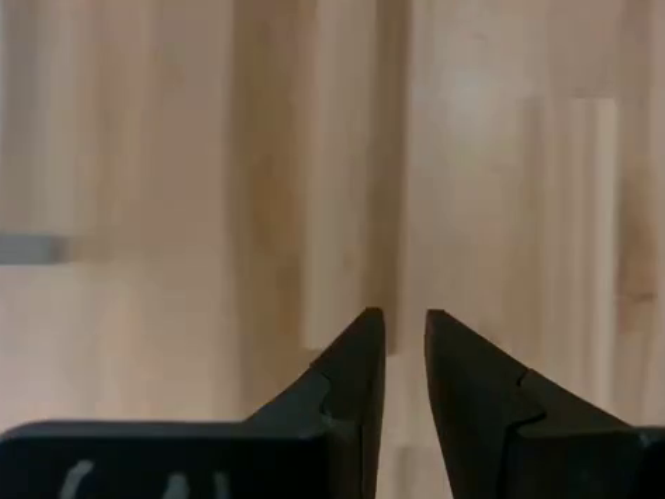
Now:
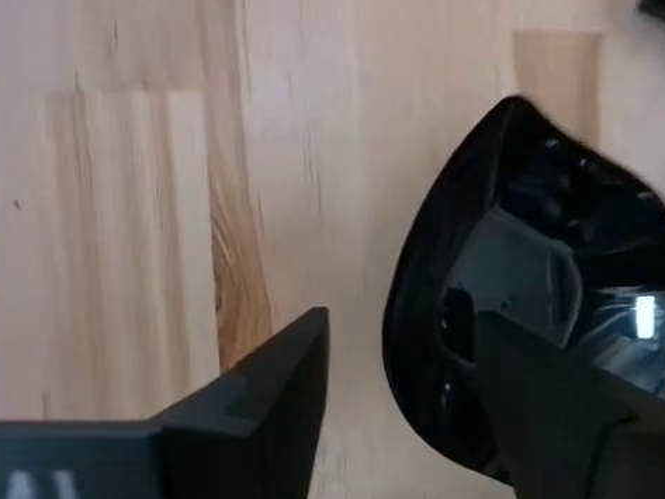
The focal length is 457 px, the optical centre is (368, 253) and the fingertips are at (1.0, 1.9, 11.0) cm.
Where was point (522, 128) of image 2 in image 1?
out of view
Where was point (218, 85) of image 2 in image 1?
[629, 89]
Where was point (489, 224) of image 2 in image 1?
out of view
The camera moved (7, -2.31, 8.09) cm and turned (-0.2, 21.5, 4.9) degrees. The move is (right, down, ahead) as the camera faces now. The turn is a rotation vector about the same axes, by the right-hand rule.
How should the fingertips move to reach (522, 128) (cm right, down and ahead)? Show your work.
Match in image 1: out of view, so can't triangulate
Estimated depth ≈ 11.7 cm
Right of the camera = (x - centre x) × depth / focal length = (522 - 368) × 11.7 / 457 = 3.9 cm
Down from the camera = (y - centre y) × depth / focal length = (128 - 253) × 11.7 / 457 = -3.2 cm
From the fingertips = (right, down, depth) - fingertips = (3.9, -3.2, 11.7) - (1.0, 1.9, 11.0) = (2.9, -5.1, 0.7) cm
If I closed now, would that point be between the fingertips? no
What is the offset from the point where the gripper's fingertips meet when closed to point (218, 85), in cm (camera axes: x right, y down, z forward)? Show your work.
Match in image 1: (629, 89)
Lens distortion: small
Corrected for the turn = (629, 89) rotated by (0.2, -21.5, -4.9) degrees = (422, 94)
Shift in x = 422 - 218 = 204 px
Pixels from centre = 422 - 368 = 54 px
Depth = (focal length × move right - pixels from centre × move ahead) / shift = (457 × 7 - 54 × 8.09) / 204 = (3199 - 436.86) / 204 = 2762.14 / 204 = 13.5 cm
Right of the camera = (x - centre x) × depth / focal length = (218 - 368) × 13.5 / 457 = -4.4 cm
Down from the camera = (y - centre y) × depth / focal length = (85 - 253) × 13.5 / 457 = -5.0 cm
From the fingertips = (right, down, depth) - fingertips = (-4.4, -5.0, 13.5) - (1.0, 1.9, 11.0) = (-5.4, -6.9, 2.5) cm
If I closed now, would that point be between the fingertips? no
